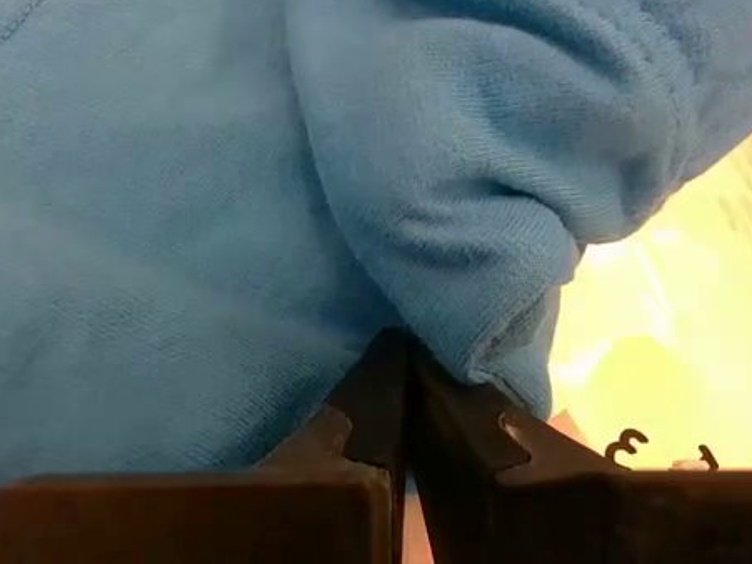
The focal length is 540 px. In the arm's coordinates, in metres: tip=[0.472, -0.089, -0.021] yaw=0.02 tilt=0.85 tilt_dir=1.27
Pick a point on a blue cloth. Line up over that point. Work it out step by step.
Blue cloth: pixel (180, 169)
Going straight down, the gripper lands at: (399, 363)
Error right in the image ~ -0.047 m
Error up in the image ~ 0.041 m
Image right, in the arm's axes = (cos(yaw), sin(yaw)) = (cos(0.02), sin(0.02)) = (1.000, 0.020)
Image up, in the arm's axes = (-sin(yaw), cos(yaw)) = (-0.020, 1.000)
Move = error right * image right + error up * image up = -0.047 * (1.000, 0.020) + 0.041 * (-0.020, 1.000) = (-0.048, 0.040) m
New position = tip + move = (0.472, -0.089) + (-0.048, 0.040) = (0.424, -0.049) m
Distance to move = sqrt((-0.048)**2 + 0.040**2) = 0.062 m
Lined up to begin with (within 0.02 m)? 0.062 >= 0.02, so no
